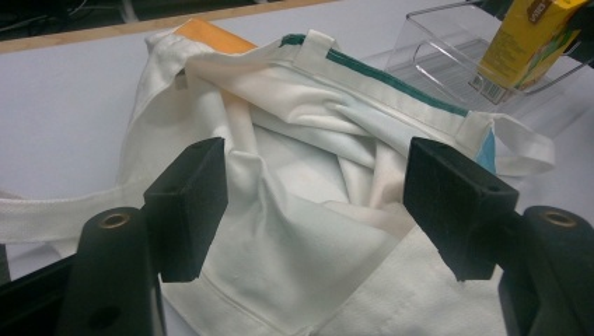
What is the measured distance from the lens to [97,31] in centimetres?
39.5

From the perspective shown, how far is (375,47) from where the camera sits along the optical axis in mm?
456

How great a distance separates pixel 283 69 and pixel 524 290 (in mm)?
232

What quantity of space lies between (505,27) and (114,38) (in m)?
0.42

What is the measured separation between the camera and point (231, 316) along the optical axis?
182 millimetres

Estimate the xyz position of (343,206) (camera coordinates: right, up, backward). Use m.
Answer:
(0.034, -0.028, -0.225)

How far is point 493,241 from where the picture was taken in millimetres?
76

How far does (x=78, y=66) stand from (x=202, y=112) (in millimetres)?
207

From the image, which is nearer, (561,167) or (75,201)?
(75,201)

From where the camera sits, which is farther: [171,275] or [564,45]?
[564,45]

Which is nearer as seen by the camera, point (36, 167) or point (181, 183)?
point (181, 183)

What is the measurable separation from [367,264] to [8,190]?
267 mm

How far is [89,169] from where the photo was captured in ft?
0.82

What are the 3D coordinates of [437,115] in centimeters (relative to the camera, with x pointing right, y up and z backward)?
(13.1, 4.9, -28.2)

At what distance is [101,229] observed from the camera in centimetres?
6.8

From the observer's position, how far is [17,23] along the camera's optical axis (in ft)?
4.46

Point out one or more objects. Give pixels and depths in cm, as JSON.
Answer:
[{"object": "carton", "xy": [535, 42], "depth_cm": 26.5}, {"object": "white fabric", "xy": [295, 173], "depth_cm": 27.6}]

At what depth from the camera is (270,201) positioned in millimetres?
190
